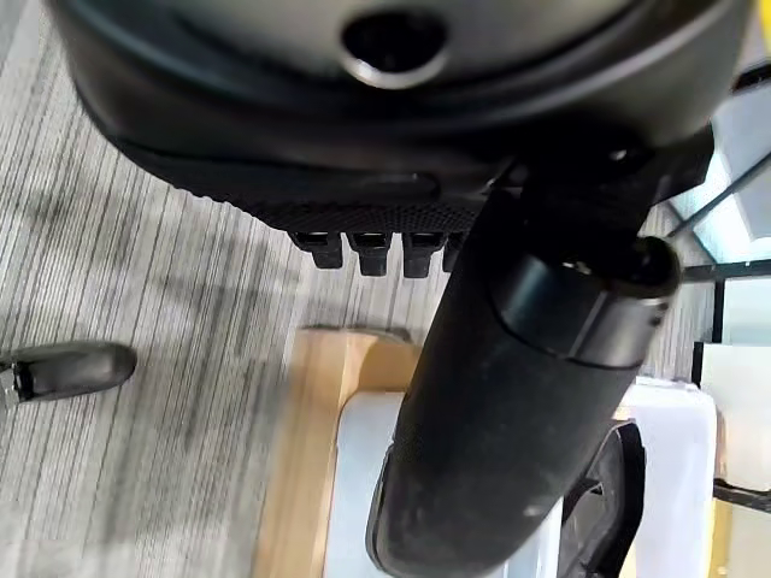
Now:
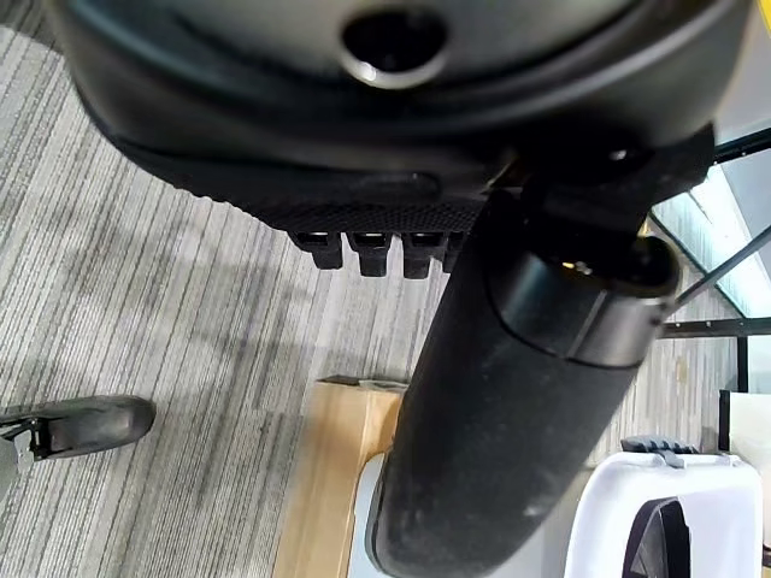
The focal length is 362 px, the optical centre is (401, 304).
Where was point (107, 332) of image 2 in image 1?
[81, 277]
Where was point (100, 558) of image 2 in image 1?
[93, 496]
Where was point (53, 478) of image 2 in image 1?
[39, 420]
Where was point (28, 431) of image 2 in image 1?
[10, 372]
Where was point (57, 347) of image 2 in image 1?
[30, 291]
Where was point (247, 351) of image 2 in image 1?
[226, 298]
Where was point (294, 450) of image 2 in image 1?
[279, 395]
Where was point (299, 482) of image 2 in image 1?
[285, 424]
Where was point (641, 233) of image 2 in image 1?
on the gripper
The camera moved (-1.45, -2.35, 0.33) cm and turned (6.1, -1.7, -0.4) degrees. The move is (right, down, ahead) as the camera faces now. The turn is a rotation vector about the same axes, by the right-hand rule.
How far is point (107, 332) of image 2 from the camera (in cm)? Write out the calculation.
Same point in image 1: (81, 277)
Lens distortion: small
Without the rotation = (81, 277) rotated by (-6.1, 1.7, 0.4) degrees = (100, 314)
Parallax in y = 314 - 332 = -18 px
Pixels from centre = 314 - 304 = 10 px
Depth = (focal length * move down - pixels from centre * move ahead) / parallax = (362 * (-2.35) - 10 * 0.33) / (-18) = (-850.7 - 3.3) / (-18) = -854 / (-18) = 47.4 cm
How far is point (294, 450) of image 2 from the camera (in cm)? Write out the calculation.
Same point in image 1: (279, 395)
Lens distortion: small
Without the rotation = (279, 395) rotated by (-6.1, 1.7, 0.4) degrees = (286, 435)
Parallax in y = 435 - 450 = -15 px
Pixels from centre = 435 - 304 = 131 px
Depth = (focal length * move down - pixels from centre * move ahead) / parallax = (362 * (-2.35) - 131 * 0.33) / (-15) = (-850.7 - 43.23) / (-15) = -893.93 / (-15) = 59.6 cm
